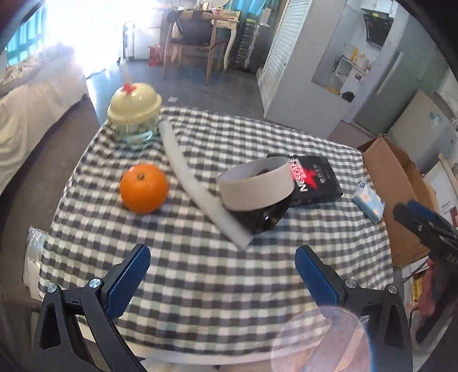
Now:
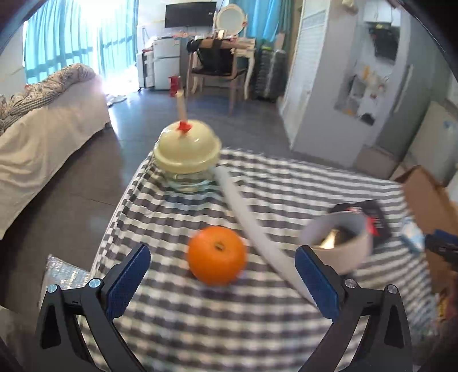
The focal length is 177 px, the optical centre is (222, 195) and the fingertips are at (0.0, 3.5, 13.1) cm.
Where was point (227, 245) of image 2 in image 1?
[147, 175]
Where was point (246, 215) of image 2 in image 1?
[177, 158]
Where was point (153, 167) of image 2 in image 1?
[109, 125]
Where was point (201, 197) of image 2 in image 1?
[144, 146]
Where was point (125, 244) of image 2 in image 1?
[80, 184]
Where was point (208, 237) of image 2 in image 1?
[134, 170]
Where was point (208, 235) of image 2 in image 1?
[135, 169]
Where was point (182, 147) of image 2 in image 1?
[126, 104]
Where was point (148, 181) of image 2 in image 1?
[104, 136]
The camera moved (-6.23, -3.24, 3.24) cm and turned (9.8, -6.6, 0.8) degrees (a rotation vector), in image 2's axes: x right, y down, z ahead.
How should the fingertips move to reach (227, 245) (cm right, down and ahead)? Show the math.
Match in image 1: (147, 175)
Lens distortion: too large to triangulate
Depth by eye ≈ 14.7 cm
Right of the camera ≈ 0.5 cm
Down from the camera ≈ 4.3 cm
From the fingertips = (right, down, depth) - fingertips = (0.5, 4.3, 14.7) - (0.0, 3.5, 13.1) = (0.5, 0.8, 1.6) cm
Between the fingers? maybe
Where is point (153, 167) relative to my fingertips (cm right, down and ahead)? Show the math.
Match in image 1: (109, 125)
Lens distortion: too large to triangulate
Depth by eye ≈ 24.1 cm
Right of the camera ≈ -10.0 cm
Down from the camera ≈ -4.0 cm
From the fingertips = (right, down, depth) - fingertips = (-10.0, -4.0, 24.1) - (0.0, 3.5, 13.1) = (-10.0, -7.5, 11.0) cm
Between the fingers? no
